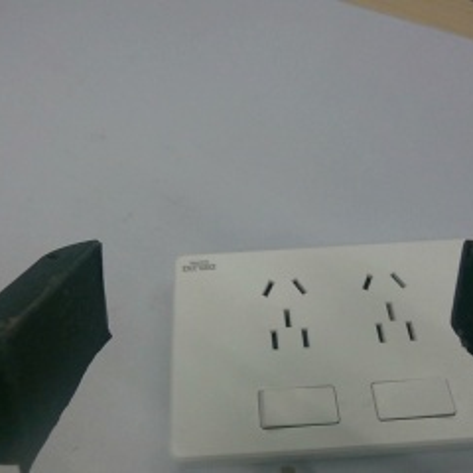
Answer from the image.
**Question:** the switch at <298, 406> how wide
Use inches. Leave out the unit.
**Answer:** 0.5

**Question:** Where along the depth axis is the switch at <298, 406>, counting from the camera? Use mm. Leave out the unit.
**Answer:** 162

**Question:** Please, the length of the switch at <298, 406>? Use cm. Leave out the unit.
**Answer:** 2.9

